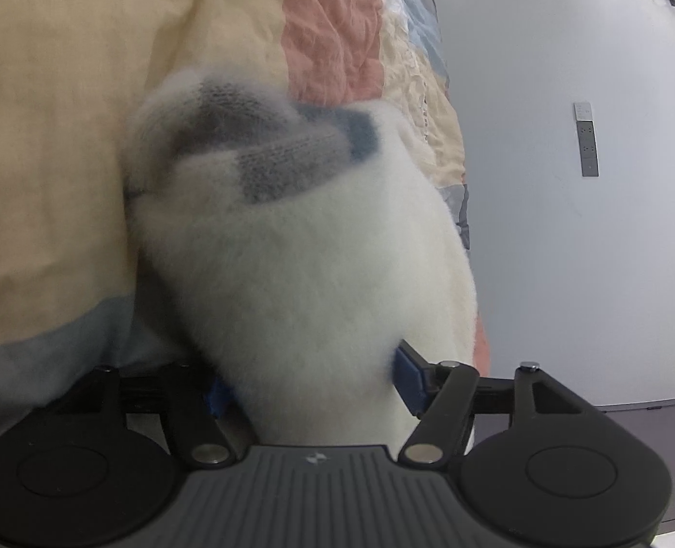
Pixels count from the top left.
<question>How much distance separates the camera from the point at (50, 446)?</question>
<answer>Roughly 1.9 in from the viewpoint.</answer>
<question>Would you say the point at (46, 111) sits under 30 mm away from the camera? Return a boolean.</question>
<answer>False</answer>
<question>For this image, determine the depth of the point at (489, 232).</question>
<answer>The depth is 63.9 in.</answer>
